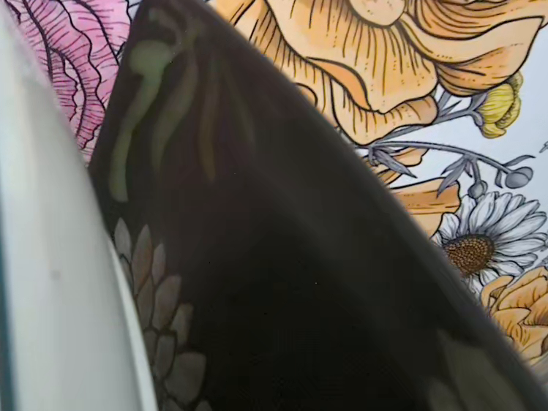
How far away does pixel [507, 122] sit from the point where this was shot? Round it.
Answer: 42 cm
How far away does pixel [373, 132] sit from the point where this was shot? Round it.
Answer: 39 cm
How far away does pixel [526, 151] sit from the point where this was shot? Round it.
Answer: 44 cm
How far away does pixel [505, 61] sit from the point where this was shot? Round it.
Answer: 38 cm
How far away does pixel [533, 339] sit from the point where this was shot? Round it.
Answer: 61 cm
How far away does pixel [445, 137] sit from the point where this was shot? Round it.
Answer: 41 cm
Let me know the depth of pixel [347, 80]. Round it.
Answer: 36 cm
